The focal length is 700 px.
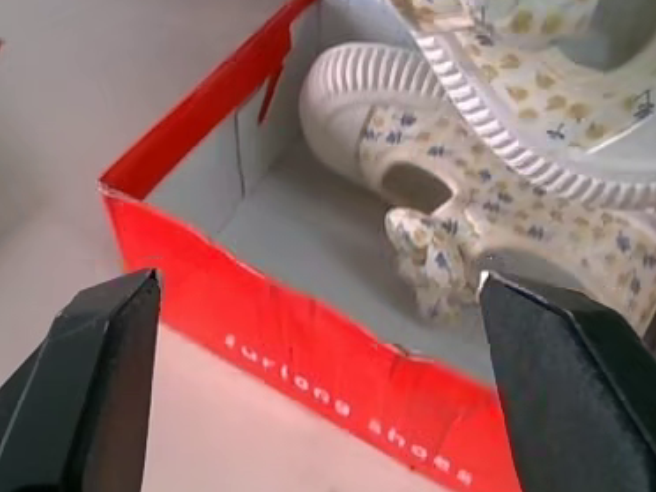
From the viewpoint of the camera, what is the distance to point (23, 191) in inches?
13.19

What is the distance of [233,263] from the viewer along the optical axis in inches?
9.06

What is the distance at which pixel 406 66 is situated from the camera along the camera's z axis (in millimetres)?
280

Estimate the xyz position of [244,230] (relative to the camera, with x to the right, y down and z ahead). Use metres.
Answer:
(-0.040, -0.007, 0.324)

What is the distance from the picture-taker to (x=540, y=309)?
87mm

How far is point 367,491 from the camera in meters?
0.25

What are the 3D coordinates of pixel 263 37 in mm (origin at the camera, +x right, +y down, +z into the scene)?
(-28, -89, 297)

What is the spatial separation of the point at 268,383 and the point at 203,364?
0.095ft

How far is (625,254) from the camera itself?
252mm

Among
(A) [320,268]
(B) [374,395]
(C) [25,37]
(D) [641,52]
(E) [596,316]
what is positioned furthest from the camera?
(C) [25,37]

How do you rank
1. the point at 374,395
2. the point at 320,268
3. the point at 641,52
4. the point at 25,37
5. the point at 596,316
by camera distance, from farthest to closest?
1. the point at 25,37
2. the point at 320,268
3. the point at 374,395
4. the point at 641,52
5. the point at 596,316

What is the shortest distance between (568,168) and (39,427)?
16.7 centimetres

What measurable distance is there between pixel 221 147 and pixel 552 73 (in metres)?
0.15

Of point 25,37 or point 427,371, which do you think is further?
point 25,37

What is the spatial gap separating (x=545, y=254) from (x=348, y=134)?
9.7cm

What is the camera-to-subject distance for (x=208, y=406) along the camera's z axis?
0.888 ft

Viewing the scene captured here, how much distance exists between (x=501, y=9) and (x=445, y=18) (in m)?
0.02

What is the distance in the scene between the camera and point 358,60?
0.949 feet

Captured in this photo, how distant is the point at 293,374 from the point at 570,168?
0.12m

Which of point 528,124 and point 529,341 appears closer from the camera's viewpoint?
point 529,341

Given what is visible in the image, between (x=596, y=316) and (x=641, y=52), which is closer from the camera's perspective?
(x=596, y=316)

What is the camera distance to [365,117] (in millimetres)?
291

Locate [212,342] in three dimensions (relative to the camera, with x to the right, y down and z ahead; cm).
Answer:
(-4.7, 3.9, 27.9)
